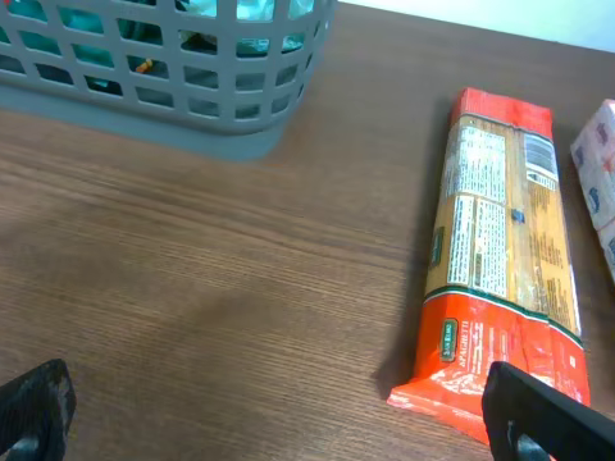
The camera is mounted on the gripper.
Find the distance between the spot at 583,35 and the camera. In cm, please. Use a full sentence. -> The spot at 583,35 lies at roughly 53.8 centimetres from the camera.
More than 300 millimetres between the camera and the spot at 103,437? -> No.
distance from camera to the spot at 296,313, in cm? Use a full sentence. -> The distance from the camera to the spot at 296,313 is 24.3 centimetres.
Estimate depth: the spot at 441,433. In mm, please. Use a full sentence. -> Along the camera's viewing axis, the spot at 441,433 is 212 millimetres out.
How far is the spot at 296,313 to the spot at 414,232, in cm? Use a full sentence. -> The real-world distance between the spot at 296,313 and the spot at 414,232 is approximately 10.8 centimetres.
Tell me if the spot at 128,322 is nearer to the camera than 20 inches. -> Yes.
